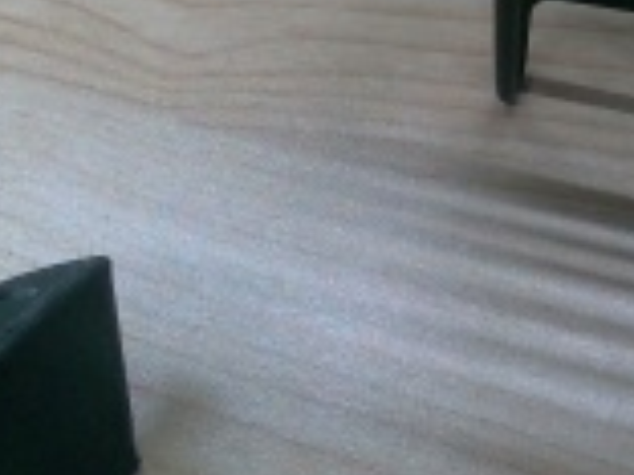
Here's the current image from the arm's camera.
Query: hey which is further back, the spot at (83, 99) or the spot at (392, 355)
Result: the spot at (83, 99)
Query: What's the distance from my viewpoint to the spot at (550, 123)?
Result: 4.4 in
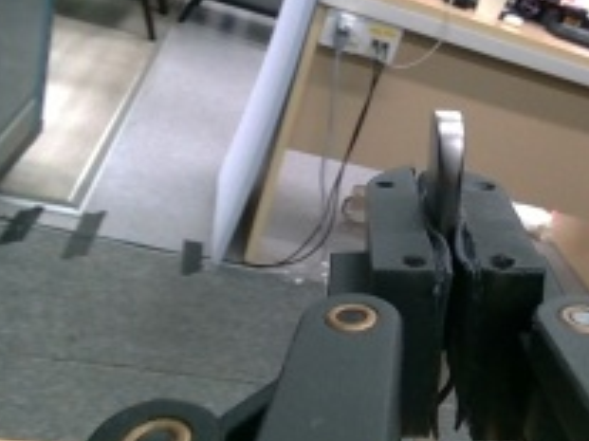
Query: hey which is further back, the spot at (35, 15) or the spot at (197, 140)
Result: the spot at (197, 140)
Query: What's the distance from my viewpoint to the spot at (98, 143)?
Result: 77.2 in
